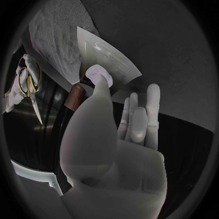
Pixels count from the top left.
> i need the depth for the point at <153, 65>
(in cm)
7.8
> Find the distance between the point at <127, 42> and the camera. (in cm)
6.8
> Note to self: check how much farther the point at <161, 93> is from the camera than the point at <153, 72>. (in cm)
2.4
> Could you check if the packet at <109, 56> is closer to the camera than 5 centimeters? Answer yes or no.
No
